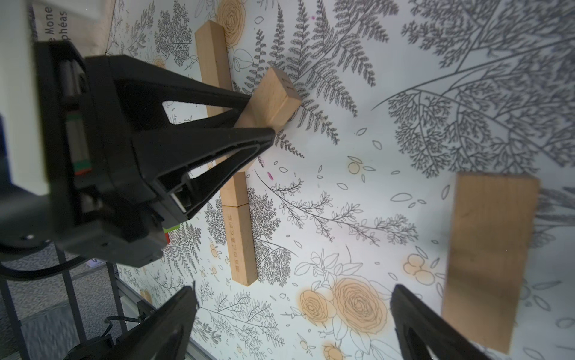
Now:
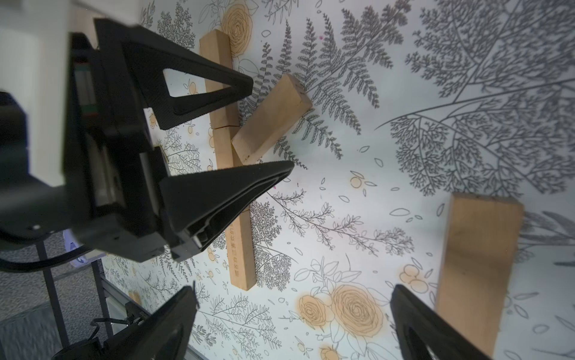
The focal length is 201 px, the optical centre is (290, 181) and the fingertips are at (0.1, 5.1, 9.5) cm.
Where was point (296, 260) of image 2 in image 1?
[295, 254]
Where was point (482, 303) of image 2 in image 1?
[494, 295]
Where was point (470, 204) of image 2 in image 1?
[476, 183]
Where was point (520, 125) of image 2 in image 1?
[533, 90]
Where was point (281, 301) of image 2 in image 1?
[282, 297]
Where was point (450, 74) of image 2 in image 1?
[451, 41]
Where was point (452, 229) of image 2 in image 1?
[458, 214]
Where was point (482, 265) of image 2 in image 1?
[494, 251]
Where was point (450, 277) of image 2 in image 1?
[457, 266]
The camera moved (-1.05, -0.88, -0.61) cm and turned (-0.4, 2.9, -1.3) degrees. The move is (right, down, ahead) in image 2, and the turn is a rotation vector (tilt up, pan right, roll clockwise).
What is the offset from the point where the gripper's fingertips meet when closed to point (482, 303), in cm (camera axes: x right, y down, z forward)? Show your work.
Same point in image 1: (494, 295)
Lens distortion: small, but non-square pixels can throw off triangulation
Estimated depth ≈ 10.1 cm
Right of the camera ≈ 9.6 cm
Down from the camera ≈ 5.7 cm
Offset = (right, down, depth) - fingertips = (9.6, 5.7, 10.1) - (0.1, 5.1, 9.5) = (9.5, 0.6, 0.6) cm
Would the fingertips close on that exact spot? no
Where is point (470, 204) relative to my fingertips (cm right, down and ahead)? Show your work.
Same point in image 1: (476, 183)
Lens distortion: small
Corrected for the turn = (476, 183) rotated by (0.4, -2.9, 1.3) degrees = (458, 185)
Disparity in y = 185 - 204 = -19 px
Pixels from centre = 185 - 181 = 4 px
Depth = (focal length × move down - pixels from centre × move ahead) / disparity = (201 × (-0.88) - 4 × (-0.61)) / (-19) = (-176.88 - (-2.44)) / (-19) = -174.44 / (-19) = 9.2 cm
Right of the camera = (x - centre x) × depth / focal length = (470 - 290) × 9.2 / 201 = 8.2 cm
Down from the camera = (y - centre y) × depth / focal length = (204 - 181) × 9.2 / 201 = 1.1 cm
Offset = (right, down, depth) - fingertips = (8.2, 1.1, 9.2) - (0.1, 5.1, 9.5) = (8.1, -4.0, -0.3) cm
Would the fingertips close on that exact spot? no
